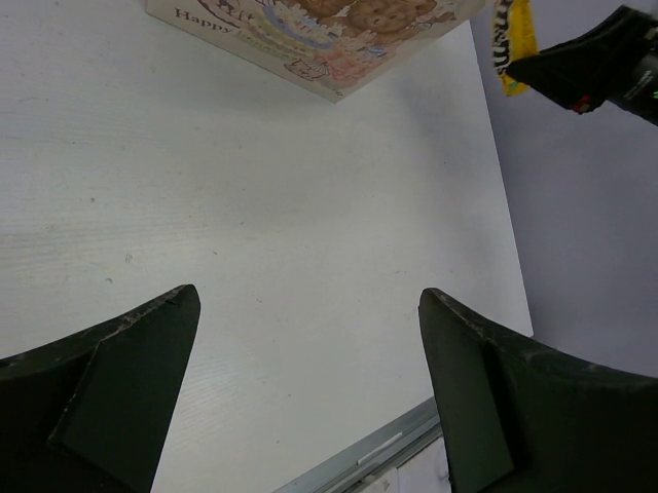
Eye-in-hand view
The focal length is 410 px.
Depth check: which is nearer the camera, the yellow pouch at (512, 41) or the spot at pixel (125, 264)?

That would be the spot at pixel (125, 264).

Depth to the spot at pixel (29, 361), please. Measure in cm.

Close to 7.9 cm.

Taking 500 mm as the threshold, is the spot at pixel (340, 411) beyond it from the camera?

No.

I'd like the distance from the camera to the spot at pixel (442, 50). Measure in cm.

Estimated at 64.2 cm.

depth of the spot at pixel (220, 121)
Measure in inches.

13.7 in, roughly.

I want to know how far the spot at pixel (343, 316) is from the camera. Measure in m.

Approximately 0.411 m.

